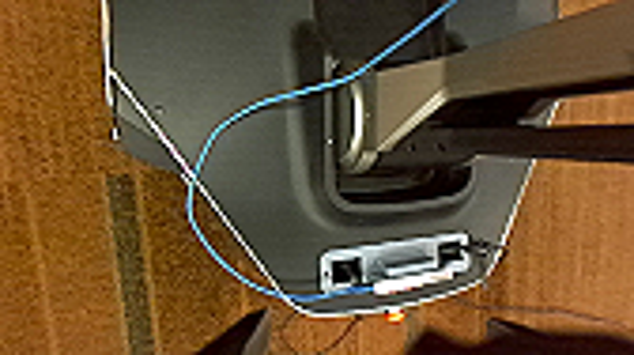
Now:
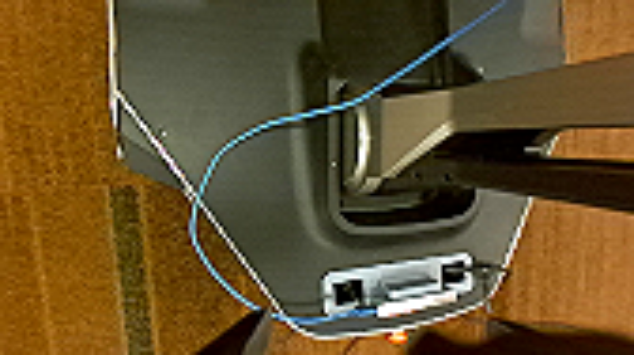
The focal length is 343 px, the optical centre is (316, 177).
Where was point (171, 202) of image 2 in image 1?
[168, 190]
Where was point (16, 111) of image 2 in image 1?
[12, 100]
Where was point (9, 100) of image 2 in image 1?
[2, 88]
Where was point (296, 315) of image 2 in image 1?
[292, 292]
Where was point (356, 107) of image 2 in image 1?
[349, 84]
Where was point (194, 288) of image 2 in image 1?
[193, 277]
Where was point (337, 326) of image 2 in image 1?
[334, 303]
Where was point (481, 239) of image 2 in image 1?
[477, 217]
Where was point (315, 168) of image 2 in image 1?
[311, 146]
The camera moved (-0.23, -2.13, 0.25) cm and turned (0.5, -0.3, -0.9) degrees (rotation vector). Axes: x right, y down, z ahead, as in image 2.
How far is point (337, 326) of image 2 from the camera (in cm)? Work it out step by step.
Same point in image 1: (334, 303)
Lens distortion: small
With the camera's turn undone = (334, 303) rotated by (-0.5, 0.3, 0.9) degrees = (334, 307)
Disparity in y = 307 - 326 = -19 px
Pixels from centre = 307 - 177 = 130 px
Depth = (focal length · move down - pixels from centre · move ahead) / disparity = (343 · (-2.13) - 130 · 0.25) / (-19) = (-730.59 - 32.5) / (-19) = -763.09 / (-19) = 40.2 cm
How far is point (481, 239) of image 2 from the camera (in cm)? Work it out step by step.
Same point in image 1: (477, 217)
Lens distortion: small
With the camera's turn undone = (477, 217) rotated by (-0.5, 0.3, 0.9) degrees = (479, 223)
Disparity in y = 223 - 239 = -16 px
Pixels from centre = 223 - 177 = 46 px
Depth = (focal length · move down - pixels from centre · move ahead) / disparity = (343 · (-2.13) - 46 · 0.25) / (-16) = (-730.59 - 11.5) / (-16) = -742.09 / (-16) = 46.4 cm
